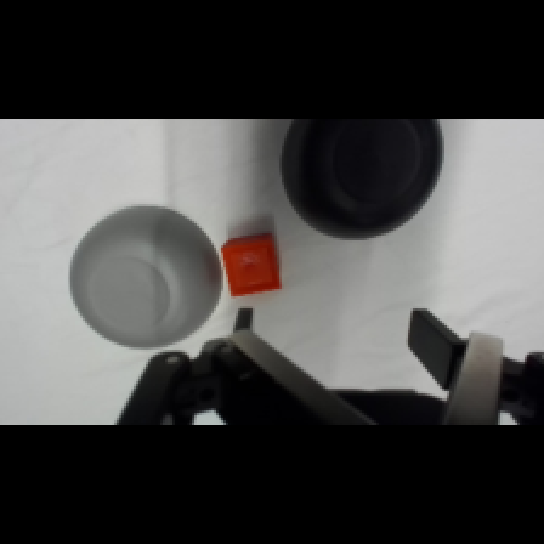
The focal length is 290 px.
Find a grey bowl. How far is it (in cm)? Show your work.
Pixel: (146, 278)
Edge pixels: (82, 310), (212, 245)
Span in pixels = sqrt((212 - 82)^2 + (310 - 245)^2) = 145 px
Actual span ≈ 15.0 cm
Distance = focal length * actual span / span in pixels = 290 * 15.0 / 145 = 30.0 cm
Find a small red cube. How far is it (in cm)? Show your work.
Pixel: (251, 265)
Edge pixels: (247, 240), (256, 292)
Span in pixels = sqrt((256 - 247)^2 + (292 - 240)^2) = 53 px
Actual span ≈ 5.7 cm
Distance = focal length * actual span / span in pixels = 290 * 5.7 / 53 = 31.2 cm
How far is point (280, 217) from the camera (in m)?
0.34
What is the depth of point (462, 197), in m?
0.35
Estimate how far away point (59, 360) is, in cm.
38.2
